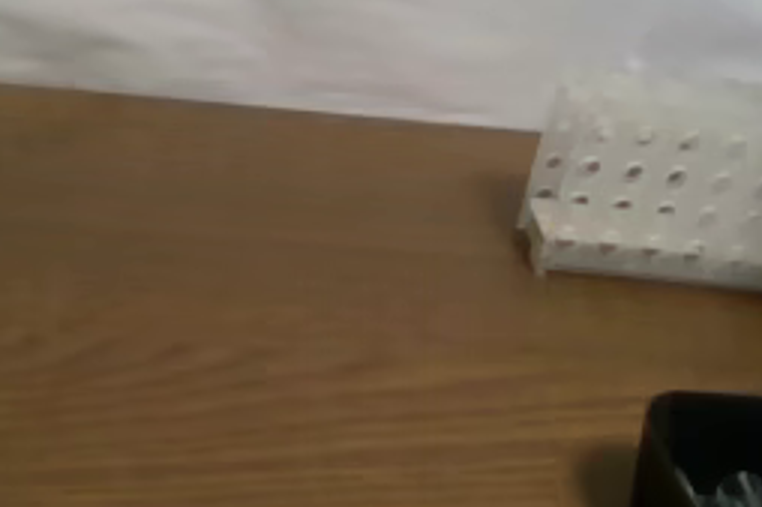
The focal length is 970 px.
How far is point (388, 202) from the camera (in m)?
0.537
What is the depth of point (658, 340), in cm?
45.2
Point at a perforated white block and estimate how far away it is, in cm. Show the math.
Pixel: (718, 184)
Opposite edges: (724, 284), (745, 84)
Span in the image = √((745 - 724)² + (284 - 84)²) = 201 px
Physical span ≈ 10.1 cm
Depth = focal length × physical span / span in the image = 970 × 10.1 / 201 = 48.7 cm
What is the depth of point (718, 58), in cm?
62.8
